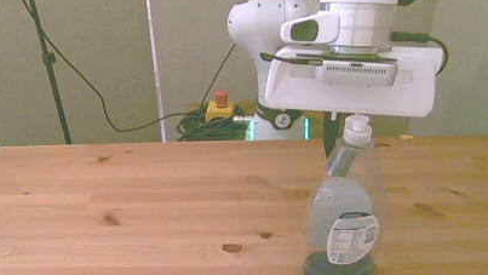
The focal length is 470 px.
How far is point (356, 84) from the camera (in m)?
0.56
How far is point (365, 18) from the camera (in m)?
0.52
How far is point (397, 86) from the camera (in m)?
0.56
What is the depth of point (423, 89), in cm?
55.2
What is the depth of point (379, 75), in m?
0.56
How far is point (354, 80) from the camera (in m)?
0.56
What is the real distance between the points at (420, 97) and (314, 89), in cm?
12.3
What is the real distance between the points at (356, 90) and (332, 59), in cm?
4.7
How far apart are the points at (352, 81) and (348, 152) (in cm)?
8.9
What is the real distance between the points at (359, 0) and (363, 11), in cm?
1.3
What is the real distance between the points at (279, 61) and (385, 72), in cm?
12.5
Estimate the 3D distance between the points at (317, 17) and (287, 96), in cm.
9.7
